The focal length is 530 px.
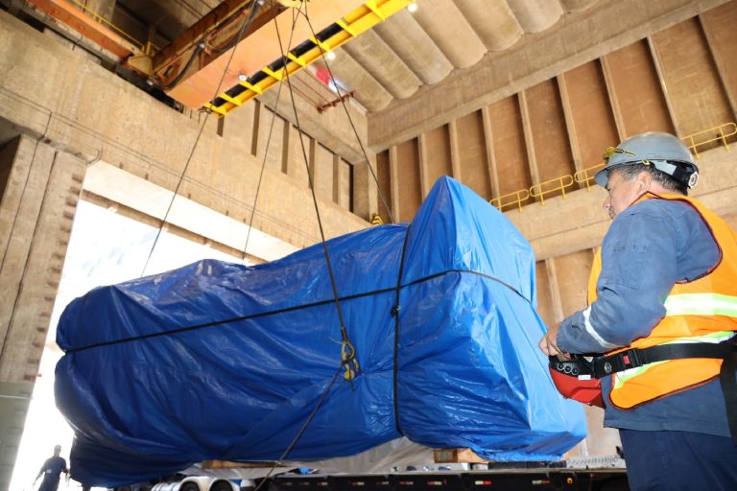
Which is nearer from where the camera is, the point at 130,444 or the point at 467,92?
the point at 130,444

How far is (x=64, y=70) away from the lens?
25.9 feet

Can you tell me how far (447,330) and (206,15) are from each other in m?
8.03

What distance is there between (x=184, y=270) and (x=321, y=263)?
1.36 m

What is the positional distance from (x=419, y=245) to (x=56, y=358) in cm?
1618

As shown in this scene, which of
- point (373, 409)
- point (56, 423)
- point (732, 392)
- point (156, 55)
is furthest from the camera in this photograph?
point (56, 423)

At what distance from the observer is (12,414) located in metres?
6.12

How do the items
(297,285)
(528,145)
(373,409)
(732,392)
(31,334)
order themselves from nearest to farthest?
(732,392)
(373,409)
(297,285)
(31,334)
(528,145)

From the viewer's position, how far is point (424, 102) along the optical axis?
45.4 ft

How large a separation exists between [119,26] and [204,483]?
861 cm

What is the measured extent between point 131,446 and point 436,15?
10.9 meters

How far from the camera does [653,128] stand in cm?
1080

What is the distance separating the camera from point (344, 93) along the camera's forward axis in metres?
13.6

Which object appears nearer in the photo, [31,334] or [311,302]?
[311,302]

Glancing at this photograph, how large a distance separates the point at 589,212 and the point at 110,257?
9389mm

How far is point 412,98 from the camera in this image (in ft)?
46.2

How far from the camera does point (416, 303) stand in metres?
3.18

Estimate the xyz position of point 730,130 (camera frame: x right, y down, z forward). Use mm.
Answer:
(6806, -2154, 9992)

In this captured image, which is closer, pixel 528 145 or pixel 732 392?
pixel 732 392

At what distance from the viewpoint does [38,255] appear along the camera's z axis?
6.90 m

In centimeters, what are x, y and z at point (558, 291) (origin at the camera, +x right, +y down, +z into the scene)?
(405, 97, 1137)

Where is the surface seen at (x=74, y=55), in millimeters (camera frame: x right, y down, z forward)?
(-4476, -2899, 8094)

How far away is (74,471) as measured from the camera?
181 inches
